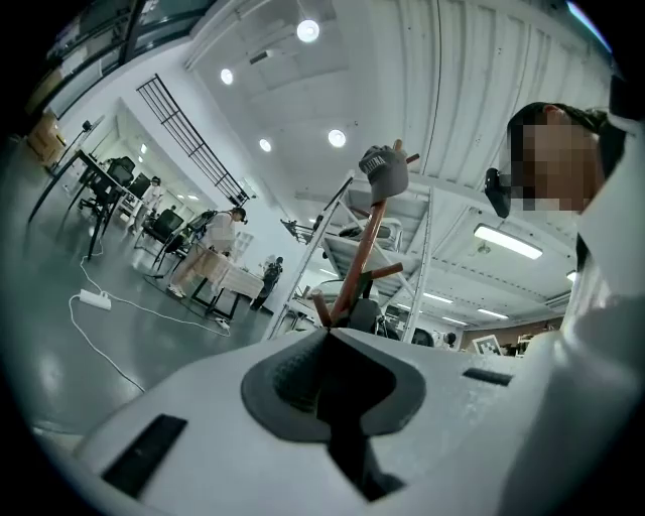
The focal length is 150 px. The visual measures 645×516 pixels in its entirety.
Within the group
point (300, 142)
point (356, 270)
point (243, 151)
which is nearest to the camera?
point (356, 270)

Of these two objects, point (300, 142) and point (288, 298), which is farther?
point (300, 142)

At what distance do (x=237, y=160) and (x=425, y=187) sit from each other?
617.0 cm

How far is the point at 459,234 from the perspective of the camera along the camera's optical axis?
2.04 m

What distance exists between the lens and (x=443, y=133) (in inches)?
40.67

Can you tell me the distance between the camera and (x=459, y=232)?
6.570 ft

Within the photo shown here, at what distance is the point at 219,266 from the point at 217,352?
971mm

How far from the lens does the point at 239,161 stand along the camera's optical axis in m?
4.81

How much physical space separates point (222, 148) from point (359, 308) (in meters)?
6.45

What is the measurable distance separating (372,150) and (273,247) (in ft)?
14.84

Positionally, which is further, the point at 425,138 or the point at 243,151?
the point at 243,151

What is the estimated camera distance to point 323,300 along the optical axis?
0.23 m

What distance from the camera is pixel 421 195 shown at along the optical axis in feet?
2.70

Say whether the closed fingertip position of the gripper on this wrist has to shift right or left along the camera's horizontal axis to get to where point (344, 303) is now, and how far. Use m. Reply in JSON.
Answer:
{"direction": "right", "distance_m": 0.029}

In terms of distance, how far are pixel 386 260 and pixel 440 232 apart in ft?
7.62

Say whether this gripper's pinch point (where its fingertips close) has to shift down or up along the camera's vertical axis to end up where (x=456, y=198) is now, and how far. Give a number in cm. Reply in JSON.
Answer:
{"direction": "up", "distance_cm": 72.0}

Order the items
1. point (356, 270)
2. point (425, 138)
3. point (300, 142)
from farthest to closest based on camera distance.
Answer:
1. point (300, 142)
2. point (425, 138)
3. point (356, 270)

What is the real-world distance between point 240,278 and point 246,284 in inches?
6.01

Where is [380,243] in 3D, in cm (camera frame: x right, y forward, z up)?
(28.6, 75.1, 5.9)

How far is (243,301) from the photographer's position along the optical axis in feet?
11.34

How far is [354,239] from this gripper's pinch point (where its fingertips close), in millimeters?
757

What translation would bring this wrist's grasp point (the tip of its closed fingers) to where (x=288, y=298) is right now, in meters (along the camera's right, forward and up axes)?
(-0.182, 0.602, -0.160)

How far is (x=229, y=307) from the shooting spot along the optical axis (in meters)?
2.30

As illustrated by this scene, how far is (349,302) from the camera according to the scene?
0.28 metres

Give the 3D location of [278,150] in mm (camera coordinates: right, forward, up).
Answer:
(-1611, 4598, 3661)

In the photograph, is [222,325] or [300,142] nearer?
[222,325]

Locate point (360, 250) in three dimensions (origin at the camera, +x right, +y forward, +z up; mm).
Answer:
(77, 322, 10)
